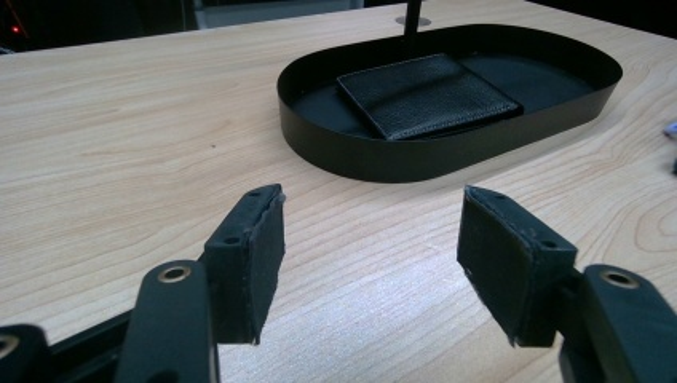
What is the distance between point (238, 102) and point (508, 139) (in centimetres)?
20.8

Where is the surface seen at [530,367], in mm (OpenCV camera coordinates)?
(74, 68, 133)

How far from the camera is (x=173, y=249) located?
172 millimetres

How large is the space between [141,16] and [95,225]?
145.3 cm

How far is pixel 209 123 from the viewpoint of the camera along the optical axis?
0.26 m

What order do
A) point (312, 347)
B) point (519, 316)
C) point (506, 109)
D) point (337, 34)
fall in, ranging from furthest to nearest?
point (337, 34) → point (506, 109) → point (312, 347) → point (519, 316)

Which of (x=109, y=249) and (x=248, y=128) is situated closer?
(x=109, y=249)

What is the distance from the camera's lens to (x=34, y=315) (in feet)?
0.47

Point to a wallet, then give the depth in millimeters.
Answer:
(428,96), 261 millimeters

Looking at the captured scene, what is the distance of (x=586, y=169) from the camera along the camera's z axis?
22.8 cm

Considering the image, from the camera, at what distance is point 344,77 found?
287 millimetres

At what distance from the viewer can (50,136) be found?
24.6cm

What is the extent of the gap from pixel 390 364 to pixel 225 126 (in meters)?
0.20

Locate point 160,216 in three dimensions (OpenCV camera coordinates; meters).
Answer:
(-0.098, 0.013, 0.189)

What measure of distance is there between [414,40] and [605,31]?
0.33 metres

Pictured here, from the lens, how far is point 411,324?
5.73 inches

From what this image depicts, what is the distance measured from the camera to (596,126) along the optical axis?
27.0 cm

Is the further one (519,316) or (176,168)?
(176,168)
